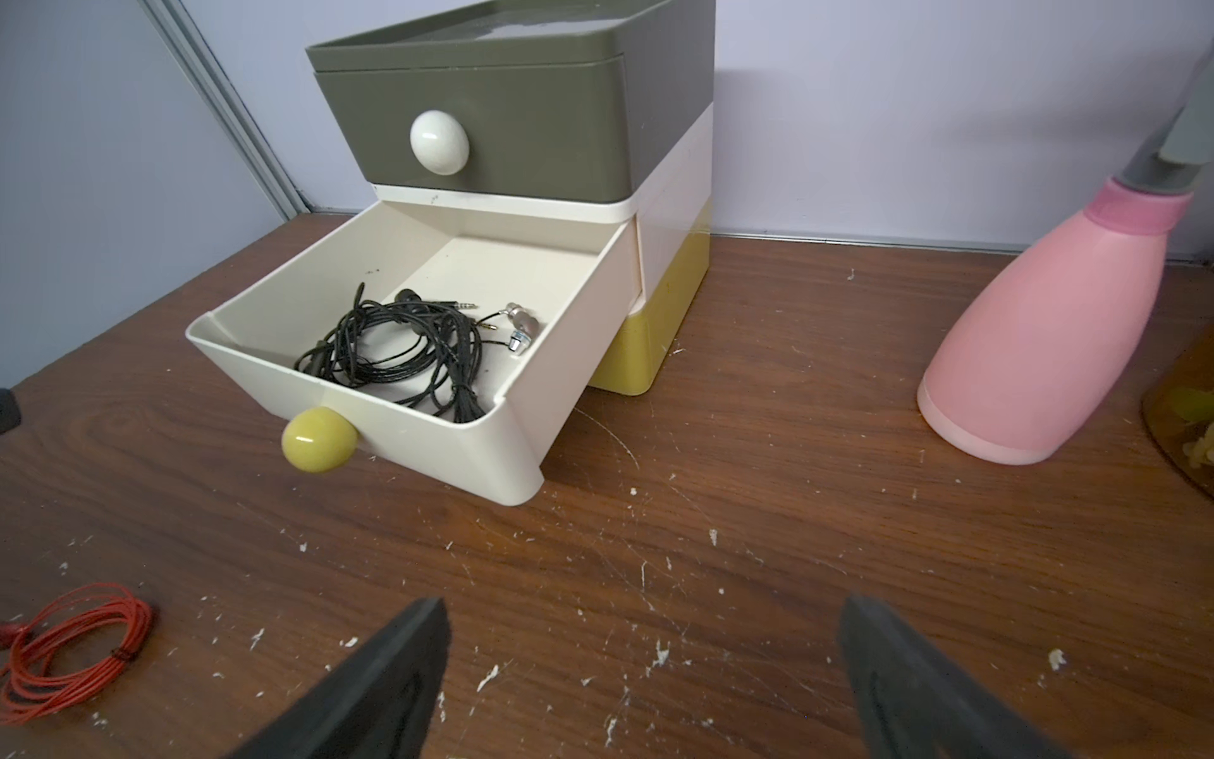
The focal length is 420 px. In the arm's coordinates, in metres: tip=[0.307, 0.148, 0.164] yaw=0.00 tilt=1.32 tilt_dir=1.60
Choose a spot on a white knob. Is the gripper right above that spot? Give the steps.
White knob: pixel (436, 135)
Going straight down, the gripper lands: below the image
Error right in the image ≈ -0.098 m
Error up in the image ≈ 0.212 m
Image right, in the arm's axes = (cos(yaw), sin(yaw)) = (cos(0.00), sin(0.00)) = (1.000, 0.000)
Image up, in the arm's axes = (-sin(yaw), cos(yaw)) = (0.000, 1.000)
Move = error right × image right + error up × image up = -0.098 × (1.000, 0.000) + 0.212 × (0.000, 1.000) = (-0.098, 0.212) m
New position = tip + move = (0.307, 0.148) + (-0.098, 0.212) = (0.209, 0.360) m
Length of the move = √((-0.098)² + 0.212²) = 0.234 m
Lined up (within 0.02 m)? 0.234 ≥ 0.02, so no
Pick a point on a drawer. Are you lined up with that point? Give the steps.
Drawer: pixel (487, 259)
Going straight down, the gripper lands: below the image
Error right in the image ≈ -0.116 m
Error up in the image ≈ 0.271 m
Image right, in the arm's axes = (cos(yaw), sin(yaw)) = (cos(0.00), sin(0.00)) = (1.000, 0.000)
Image up, in the arm's axes = (-sin(yaw), cos(yaw)) = (0.000, 1.000)
Move = error right × image right + error up × image up = -0.116 × (1.000, 0.000) + 0.271 × (0.000, 1.000) = (-0.116, 0.271) m
New position = tip + move = (0.307, 0.148) + (-0.116, 0.271) = (0.191, 0.419) m
Length of the move = √((-0.116)² + 0.271²) = 0.295 m
Lined up (within 0.02 m)? 0.295 ≥ 0.02, so no
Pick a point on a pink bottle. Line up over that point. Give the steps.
Pink bottle: pixel (1030, 359)
Going straight down, the gripper lands: below the image
Error right in the image ≈ 0.211 m
Error up in the image ≈ 0.145 m
Image right, in the arm's axes = (cos(yaw), sin(yaw)) = (cos(0.00), sin(0.00)) = (1.000, 0.000)
Image up, in the arm's axes = (-sin(yaw), cos(yaw)) = (0.000, 1.000)
Move = error right × image right + error up × image up = 0.211 × (1.000, 0.000) + 0.145 × (0.000, 1.000) = (0.211, 0.145) m
New position = tip + move = (0.307, 0.148) + (0.211, 0.145) = (0.518, 0.293) m
Length of the move = √(0.211² + 0.145²) = 0.256 m
Lined up before the move (within 0.02 m)? 0.256 ≥ 0.02, so no
